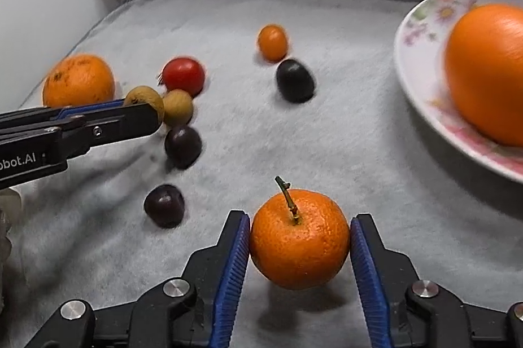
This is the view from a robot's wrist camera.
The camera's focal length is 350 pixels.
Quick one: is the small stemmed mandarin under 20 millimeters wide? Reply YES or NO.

NO

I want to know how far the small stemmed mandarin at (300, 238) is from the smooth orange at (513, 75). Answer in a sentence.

It comes to 107 millimeters.

